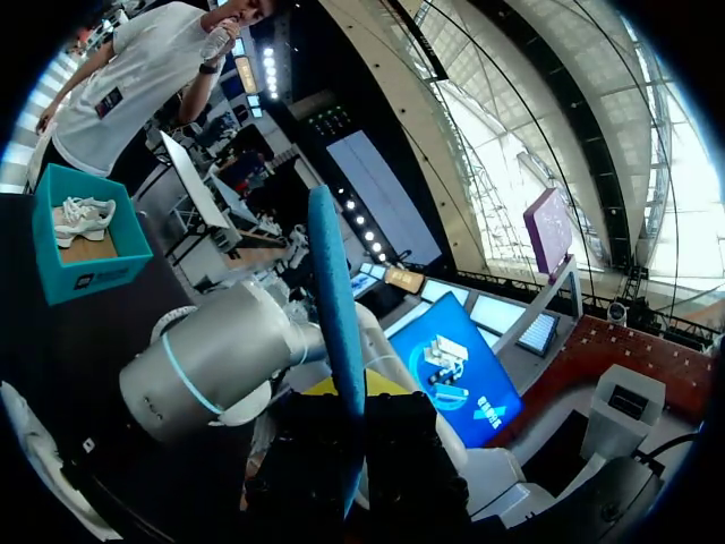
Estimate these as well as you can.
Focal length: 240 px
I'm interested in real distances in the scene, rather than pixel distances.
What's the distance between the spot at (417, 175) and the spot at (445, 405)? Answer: Approximately 5.60 m
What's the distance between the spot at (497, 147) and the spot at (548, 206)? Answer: Approximately 3.77 m
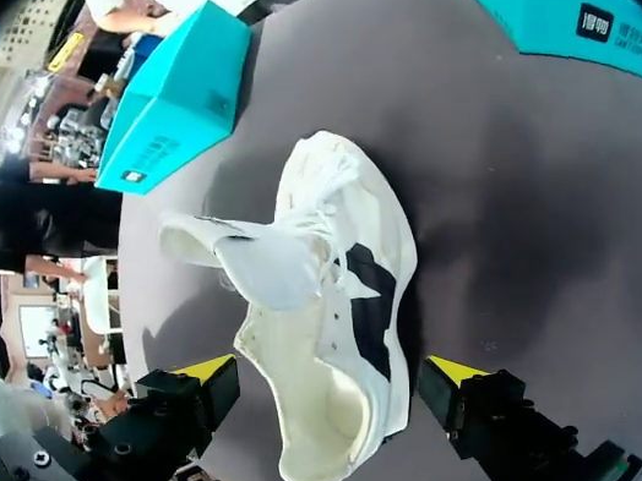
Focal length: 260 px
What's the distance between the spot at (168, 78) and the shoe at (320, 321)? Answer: Approximately 0.36 m
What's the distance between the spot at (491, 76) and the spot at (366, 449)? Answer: Approximately 0.35 m
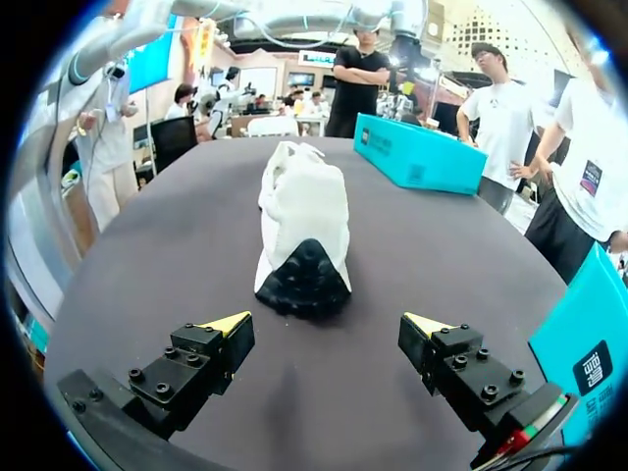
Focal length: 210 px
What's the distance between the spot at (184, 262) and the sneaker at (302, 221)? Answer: Approximately 0.17 m
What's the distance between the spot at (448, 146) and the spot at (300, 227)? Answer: Approximately 0.46 m
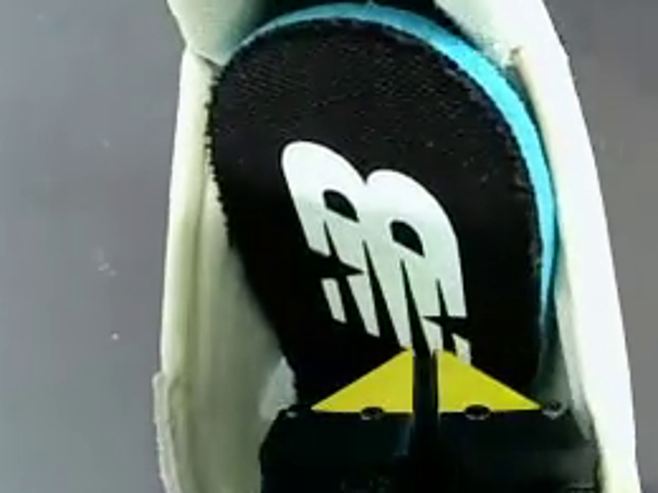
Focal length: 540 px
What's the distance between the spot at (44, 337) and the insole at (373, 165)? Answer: Approximately 0.19 m
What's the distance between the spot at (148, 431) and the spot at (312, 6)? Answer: Approximately 0.18 m
